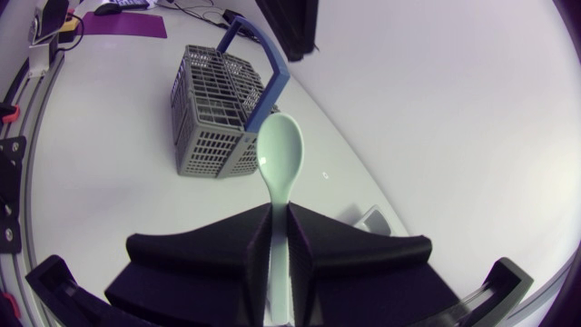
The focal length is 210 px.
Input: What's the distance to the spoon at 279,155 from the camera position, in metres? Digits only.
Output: 0.111
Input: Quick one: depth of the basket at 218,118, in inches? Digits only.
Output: 9.8
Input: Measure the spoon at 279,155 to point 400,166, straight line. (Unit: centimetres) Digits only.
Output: 66.1
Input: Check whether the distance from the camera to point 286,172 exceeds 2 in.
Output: Yes.
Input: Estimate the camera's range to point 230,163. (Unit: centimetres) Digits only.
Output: 30.2
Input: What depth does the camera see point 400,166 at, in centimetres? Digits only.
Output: 62.8
